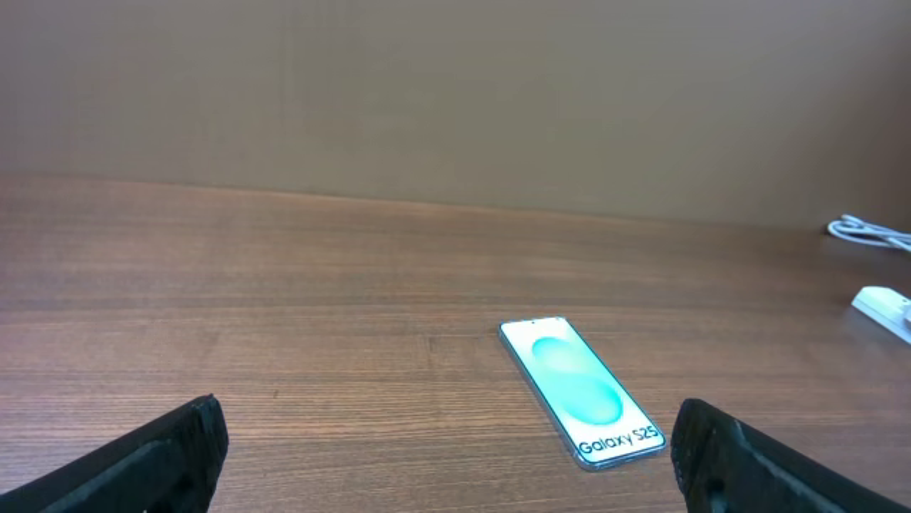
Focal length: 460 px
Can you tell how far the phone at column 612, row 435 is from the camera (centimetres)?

Looks like 31.6 cm.

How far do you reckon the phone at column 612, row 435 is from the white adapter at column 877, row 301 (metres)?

Close to 0.443 m.

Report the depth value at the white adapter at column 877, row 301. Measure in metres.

0.530 m or so.

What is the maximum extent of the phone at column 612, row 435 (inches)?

Around 5.6 in, longest side.

